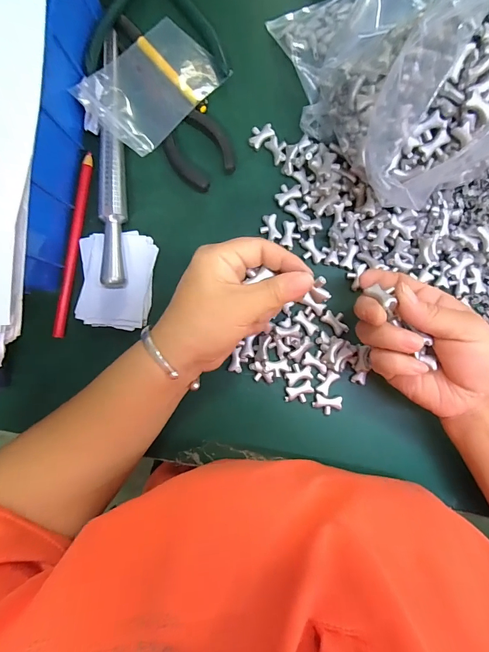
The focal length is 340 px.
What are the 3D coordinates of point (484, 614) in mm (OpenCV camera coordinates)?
(115, 138, 164)

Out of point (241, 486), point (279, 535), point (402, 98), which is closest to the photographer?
point (279, 535)

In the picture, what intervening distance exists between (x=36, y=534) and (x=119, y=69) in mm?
372

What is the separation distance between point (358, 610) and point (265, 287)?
0.174 meters

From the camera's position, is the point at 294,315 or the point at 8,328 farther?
the point at 294,315

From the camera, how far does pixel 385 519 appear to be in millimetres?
209

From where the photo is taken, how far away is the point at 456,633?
0.154 meters

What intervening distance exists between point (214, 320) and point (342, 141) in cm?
19.0

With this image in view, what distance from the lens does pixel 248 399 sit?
1.011 feet

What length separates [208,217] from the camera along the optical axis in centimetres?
31.6

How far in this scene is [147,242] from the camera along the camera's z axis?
12.19 inches

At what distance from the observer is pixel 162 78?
12.22 inches

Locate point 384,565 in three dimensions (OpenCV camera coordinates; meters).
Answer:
(0.073, 0.124, 0.178)

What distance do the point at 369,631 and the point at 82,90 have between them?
0.409 metres

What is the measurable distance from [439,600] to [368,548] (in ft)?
0.119

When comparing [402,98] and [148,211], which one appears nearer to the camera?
[402,98]

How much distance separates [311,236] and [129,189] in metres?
0.173

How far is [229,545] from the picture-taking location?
0.574ft

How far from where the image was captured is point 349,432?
30.5 cm

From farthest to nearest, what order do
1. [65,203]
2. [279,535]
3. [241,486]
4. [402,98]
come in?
[65,203] → [402,98] → [241,486] → [279,535]

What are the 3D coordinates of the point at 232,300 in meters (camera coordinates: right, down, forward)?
(-0.008, -0.016, 0.216)

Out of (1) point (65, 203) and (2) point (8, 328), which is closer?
(2) point (8, 328)

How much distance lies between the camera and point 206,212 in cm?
31.6
